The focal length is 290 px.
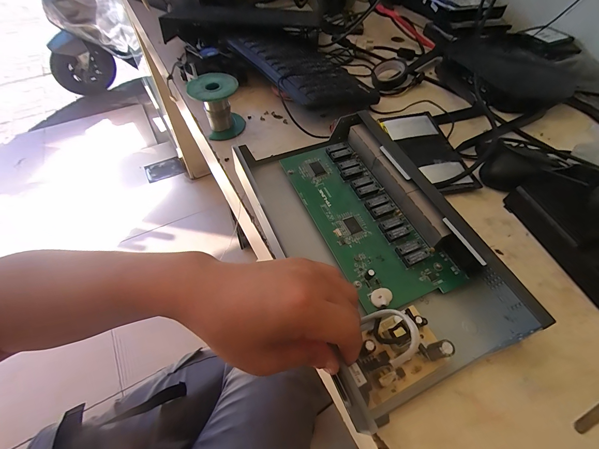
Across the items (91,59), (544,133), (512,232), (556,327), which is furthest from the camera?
(91,59)

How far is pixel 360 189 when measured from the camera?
33.0 centimetres

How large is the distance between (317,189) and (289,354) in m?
0.197

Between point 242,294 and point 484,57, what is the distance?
593 millimetres

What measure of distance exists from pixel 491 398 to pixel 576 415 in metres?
0.064

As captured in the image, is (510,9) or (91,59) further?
(91,59)

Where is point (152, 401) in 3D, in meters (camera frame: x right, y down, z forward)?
(-0.197, 0.237, 0.389)

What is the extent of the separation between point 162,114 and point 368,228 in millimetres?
1511

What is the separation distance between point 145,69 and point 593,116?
1753 millimetres

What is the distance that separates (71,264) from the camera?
239 mm

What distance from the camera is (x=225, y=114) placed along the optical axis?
410 millimetres

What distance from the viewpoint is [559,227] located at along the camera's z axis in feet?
1.011

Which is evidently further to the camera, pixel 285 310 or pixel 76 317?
pixel 76 317

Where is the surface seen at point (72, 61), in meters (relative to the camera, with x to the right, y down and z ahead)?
(-1.081, -0.776, 1.385)

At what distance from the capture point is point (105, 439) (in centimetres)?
36.4

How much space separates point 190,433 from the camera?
40.5 cm

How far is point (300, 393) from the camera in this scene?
0.372 metres

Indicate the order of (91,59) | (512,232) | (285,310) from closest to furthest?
(285,310)
(512,232)
(91,59)

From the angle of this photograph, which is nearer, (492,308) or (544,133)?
(492,308)

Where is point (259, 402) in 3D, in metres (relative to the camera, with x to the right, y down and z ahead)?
(-0.050, 0.223, 0.365)

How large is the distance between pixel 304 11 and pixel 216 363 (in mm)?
721

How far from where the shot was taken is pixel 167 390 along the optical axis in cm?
39.6

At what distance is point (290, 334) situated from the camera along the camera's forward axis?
0.173 metres
